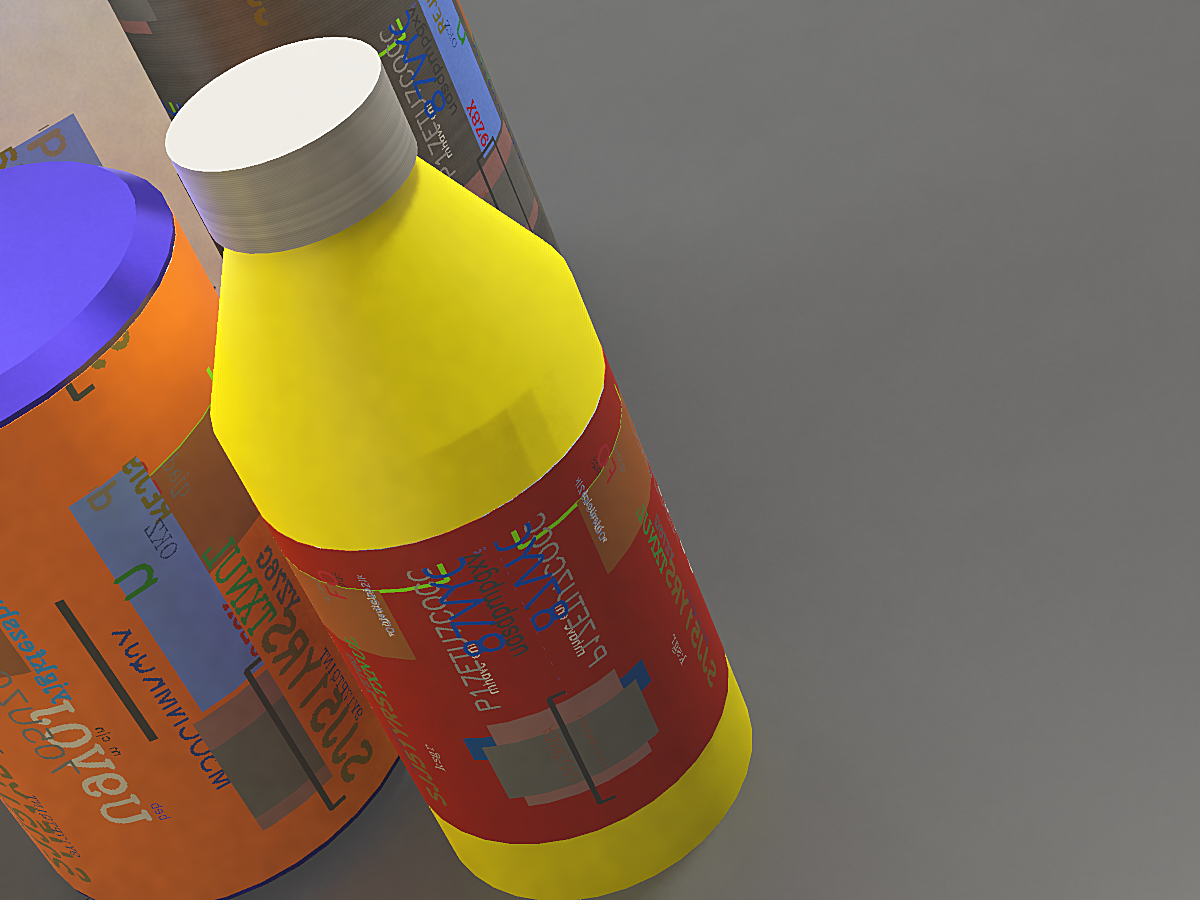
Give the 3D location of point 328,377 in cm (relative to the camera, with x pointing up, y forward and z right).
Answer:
(0.9, 26.6, -3.5)

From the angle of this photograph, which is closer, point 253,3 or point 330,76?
point 330,76

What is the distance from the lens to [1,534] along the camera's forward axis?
0.292 meters

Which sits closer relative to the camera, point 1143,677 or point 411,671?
point 411,671

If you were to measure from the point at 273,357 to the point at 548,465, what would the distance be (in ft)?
0.130

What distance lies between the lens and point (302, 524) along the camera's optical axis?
0.280 meters

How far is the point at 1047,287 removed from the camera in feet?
1.324

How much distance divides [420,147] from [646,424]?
0.233 ft

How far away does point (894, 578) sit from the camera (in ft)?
1.172

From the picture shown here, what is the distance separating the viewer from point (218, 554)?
313 mm

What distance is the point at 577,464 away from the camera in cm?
28.3

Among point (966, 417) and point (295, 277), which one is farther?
point (966, 417)

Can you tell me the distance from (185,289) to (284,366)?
45 mm

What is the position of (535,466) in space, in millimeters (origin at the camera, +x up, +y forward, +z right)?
(-2, 277, -9)

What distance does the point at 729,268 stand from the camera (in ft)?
1.452

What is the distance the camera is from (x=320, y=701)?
0.336 meters

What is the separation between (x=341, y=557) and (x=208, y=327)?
0.167 ft
